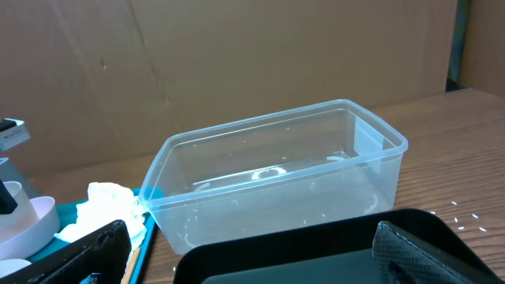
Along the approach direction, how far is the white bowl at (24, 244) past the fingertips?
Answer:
Roughly 19.1 centimetres.
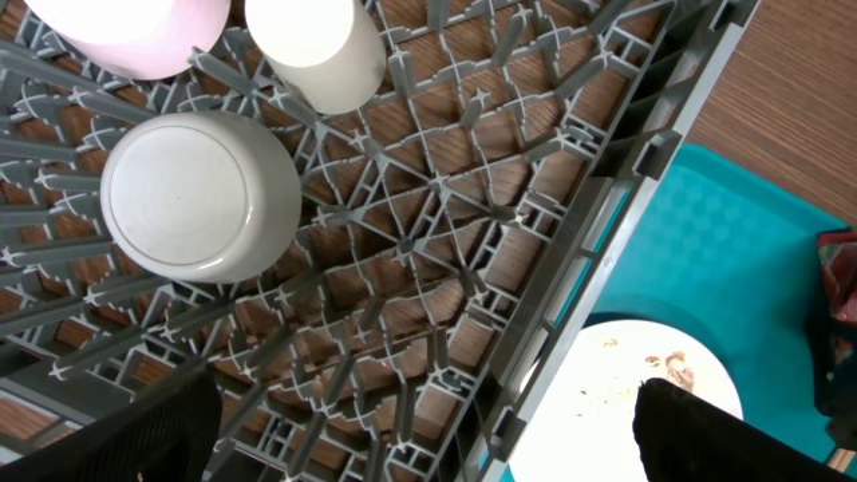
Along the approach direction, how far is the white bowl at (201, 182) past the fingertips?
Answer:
Roughly 16.8 centimetres.
